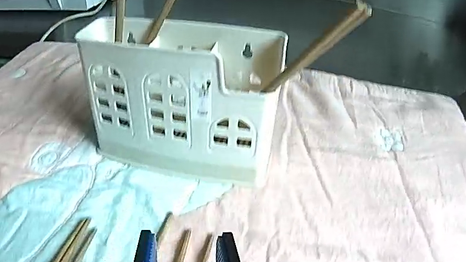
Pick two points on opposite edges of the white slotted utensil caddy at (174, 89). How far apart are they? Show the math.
Actual span ~ 15.5 cm
Edge pixels: (164, 171), (184, 21)
Span in pixels = sqrt((184 - 164)**2 + (171 - 21)**2) = 151 px
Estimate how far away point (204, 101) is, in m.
0.33
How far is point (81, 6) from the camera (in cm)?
84.1
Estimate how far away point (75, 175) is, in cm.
40.1
